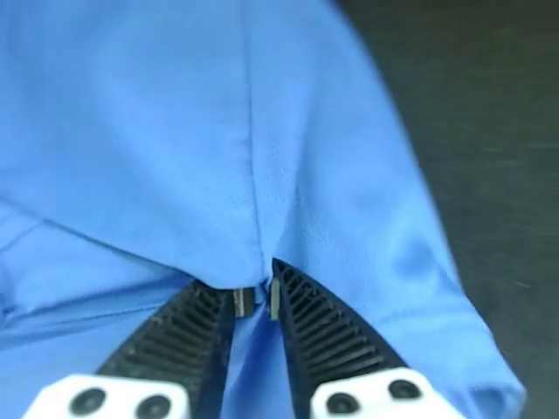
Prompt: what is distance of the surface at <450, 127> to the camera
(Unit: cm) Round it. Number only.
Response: 14

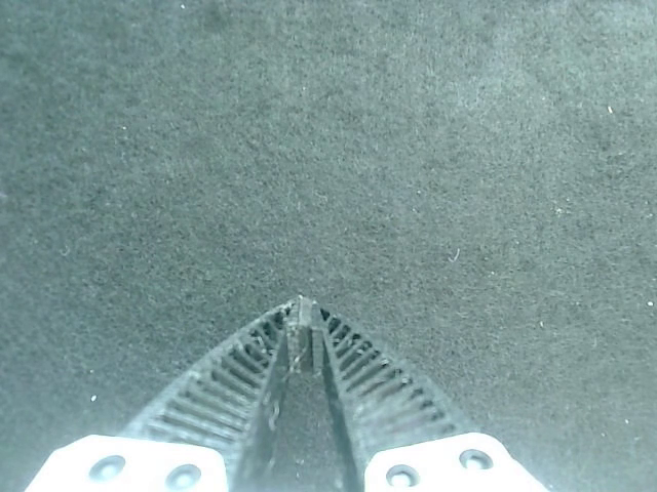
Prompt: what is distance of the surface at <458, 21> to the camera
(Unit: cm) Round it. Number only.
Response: 15

